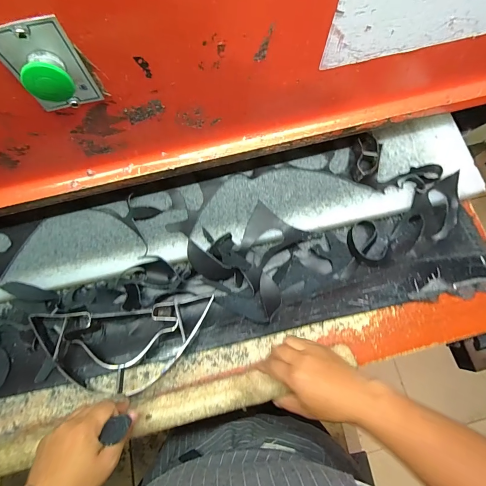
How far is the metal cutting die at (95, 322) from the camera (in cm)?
44.4
